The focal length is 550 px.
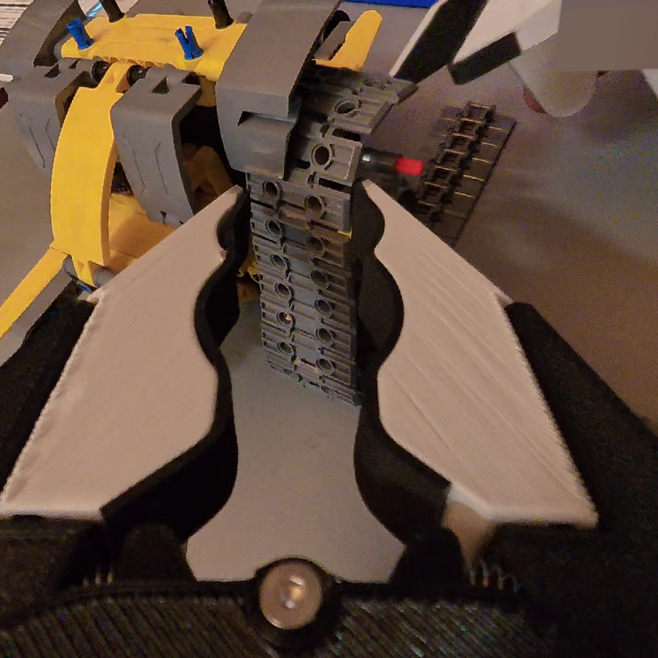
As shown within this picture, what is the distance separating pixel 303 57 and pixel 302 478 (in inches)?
5.75

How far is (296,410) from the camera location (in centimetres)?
22.3

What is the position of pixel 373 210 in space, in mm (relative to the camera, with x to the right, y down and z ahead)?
(10, -27, 121)

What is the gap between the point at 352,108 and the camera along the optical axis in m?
0.137

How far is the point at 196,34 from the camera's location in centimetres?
15.2

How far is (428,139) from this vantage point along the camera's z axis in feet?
0.923

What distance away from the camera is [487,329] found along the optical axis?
92 mm

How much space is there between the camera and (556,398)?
81 millimetres

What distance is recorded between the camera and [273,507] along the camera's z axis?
20.7cm

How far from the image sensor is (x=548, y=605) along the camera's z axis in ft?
0.200

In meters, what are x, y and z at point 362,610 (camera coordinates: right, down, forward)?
(0.003, 0.025, 0.056)

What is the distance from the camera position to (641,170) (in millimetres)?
247

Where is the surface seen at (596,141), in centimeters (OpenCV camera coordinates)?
(13.0, -9.2, 26.0)

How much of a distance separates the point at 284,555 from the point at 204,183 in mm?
128
